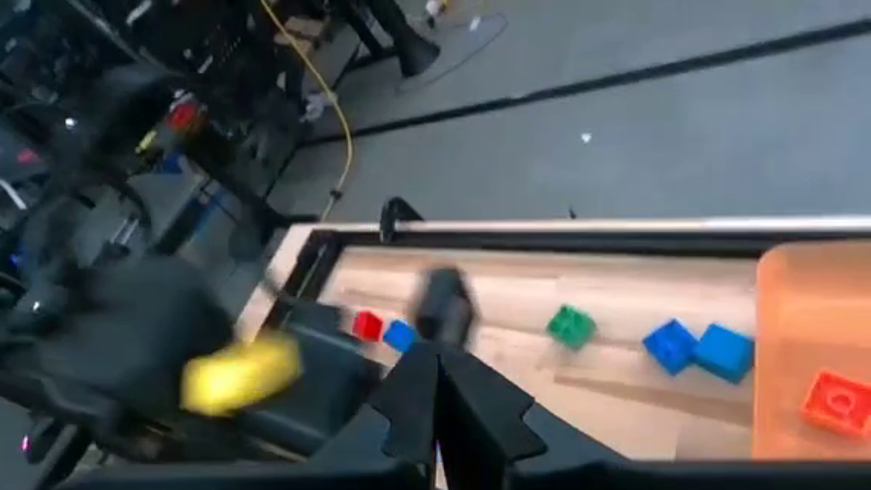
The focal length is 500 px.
Q1. If a text caption were centered exactly between the green block at [571, 324] and the red block at [369, 324], on which side of the caption would the red block at [369, 324] be: right or left?
A) left
B) right
A1. A)

Q2. If the photo is rotated 180 degrees, on which side of the red block at [369, 324] does the green block at [571, 324] appear, left or right?
A) right
B) left
A2. B)

